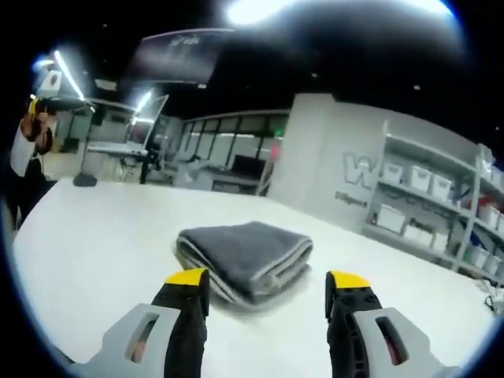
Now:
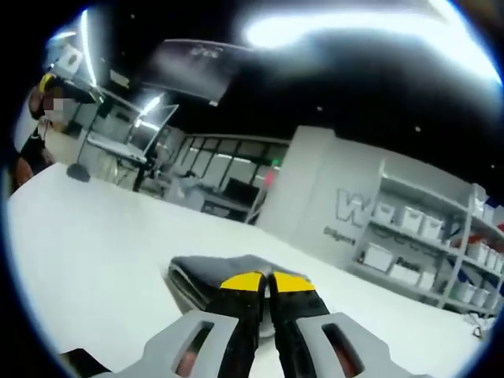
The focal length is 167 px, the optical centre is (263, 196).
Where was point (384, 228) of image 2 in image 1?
[394, 189]
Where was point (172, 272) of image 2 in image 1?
[179, 244]
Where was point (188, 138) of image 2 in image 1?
[188, 124]
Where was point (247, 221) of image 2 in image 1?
[258, 194]
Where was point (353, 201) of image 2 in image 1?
[361, 164]
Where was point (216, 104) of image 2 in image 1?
[204, 86]
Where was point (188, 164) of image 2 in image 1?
[192, 149]
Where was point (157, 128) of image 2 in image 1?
[152, 121]
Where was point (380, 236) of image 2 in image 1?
[391, 197]
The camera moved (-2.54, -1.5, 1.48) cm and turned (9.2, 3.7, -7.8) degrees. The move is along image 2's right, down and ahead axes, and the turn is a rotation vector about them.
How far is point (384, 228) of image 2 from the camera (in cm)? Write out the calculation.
In image 1: (394, 189)
Lens distortion: too large to triangulate
Depth: about 195.5 cm
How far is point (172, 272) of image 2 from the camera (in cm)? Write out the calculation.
In image 1: (179, 244)
Lens distortion: too large to triangulate
Depth: about 19.3 cm
